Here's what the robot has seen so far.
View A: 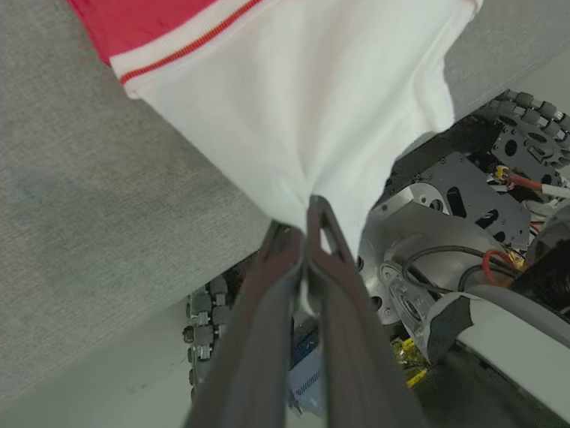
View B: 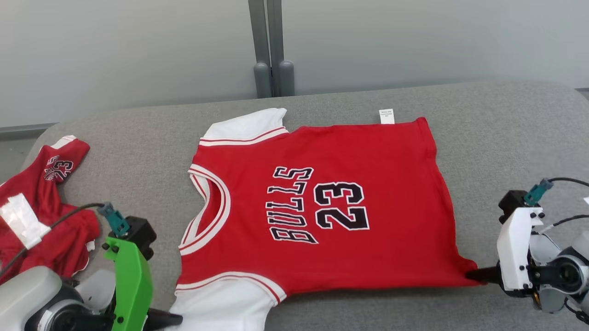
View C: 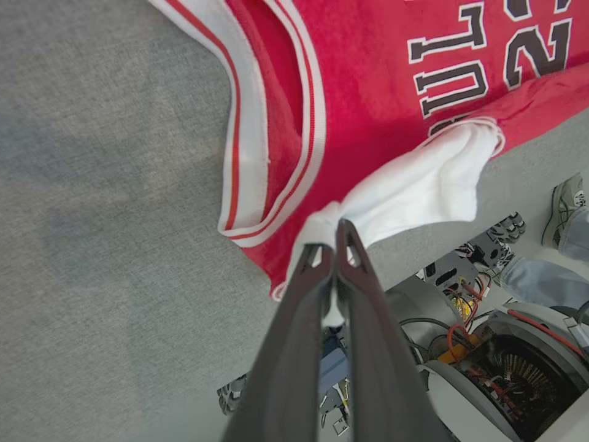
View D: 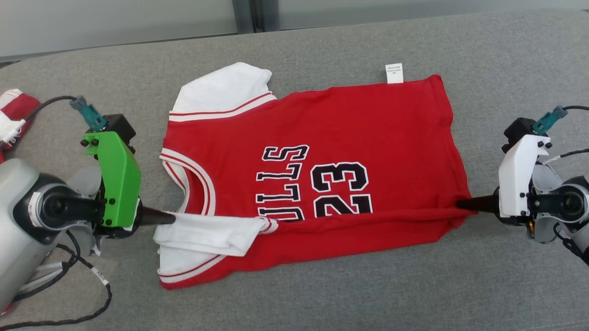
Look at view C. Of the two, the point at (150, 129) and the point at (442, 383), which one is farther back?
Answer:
point at (442, 383)
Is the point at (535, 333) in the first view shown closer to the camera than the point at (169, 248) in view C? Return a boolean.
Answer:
false
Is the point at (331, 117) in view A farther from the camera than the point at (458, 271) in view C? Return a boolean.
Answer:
false
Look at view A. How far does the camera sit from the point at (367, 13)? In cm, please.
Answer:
13.7
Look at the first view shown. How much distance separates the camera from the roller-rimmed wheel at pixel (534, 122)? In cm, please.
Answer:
53.0
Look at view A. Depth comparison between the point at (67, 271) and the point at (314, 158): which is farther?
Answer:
point at (67, 271)
